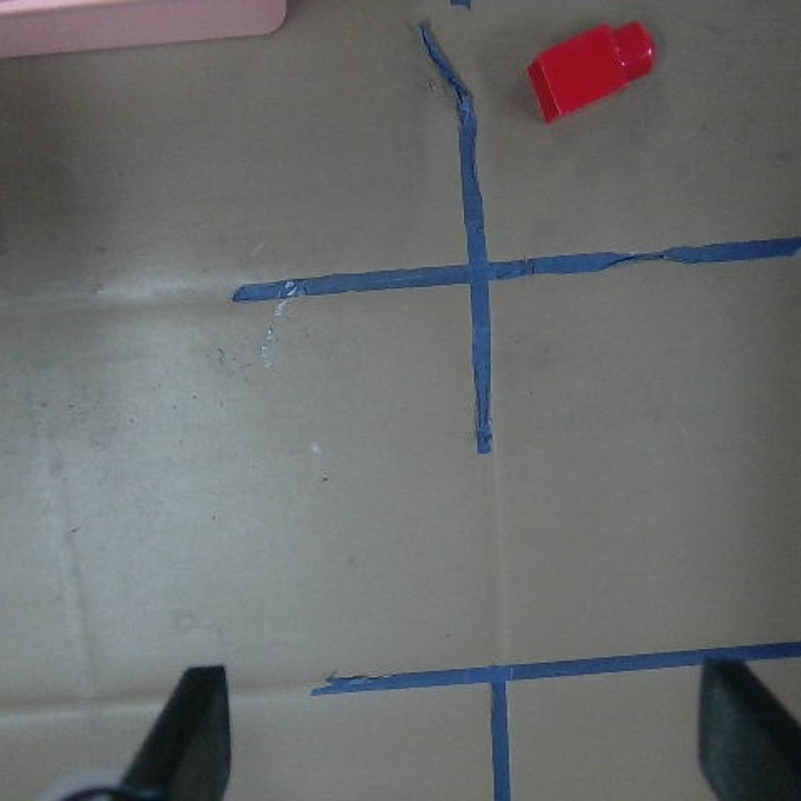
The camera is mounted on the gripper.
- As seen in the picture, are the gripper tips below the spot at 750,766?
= no
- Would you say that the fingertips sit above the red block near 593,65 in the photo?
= no
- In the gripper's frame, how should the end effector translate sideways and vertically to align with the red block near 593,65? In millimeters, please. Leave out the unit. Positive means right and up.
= [79, 194]
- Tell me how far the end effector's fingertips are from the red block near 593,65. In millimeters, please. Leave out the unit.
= 315
